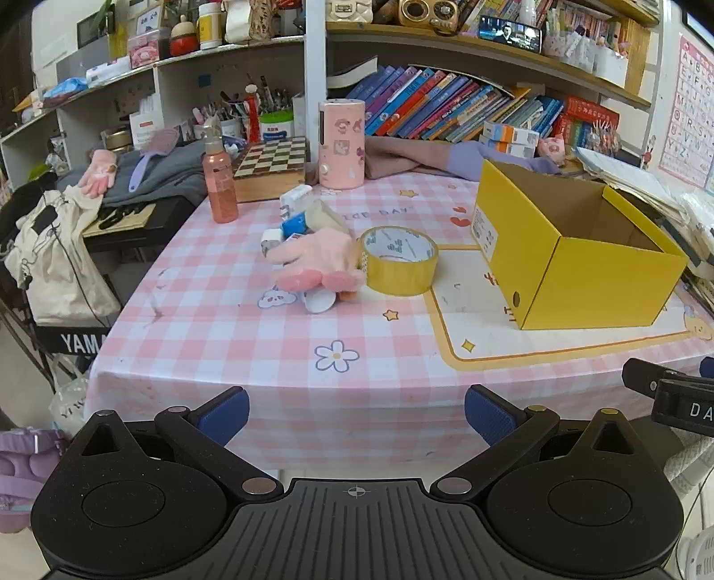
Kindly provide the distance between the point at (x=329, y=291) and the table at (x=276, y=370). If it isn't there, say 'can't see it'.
I get 95 mm.
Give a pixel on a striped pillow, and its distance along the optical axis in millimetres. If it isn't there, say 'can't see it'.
can't see it
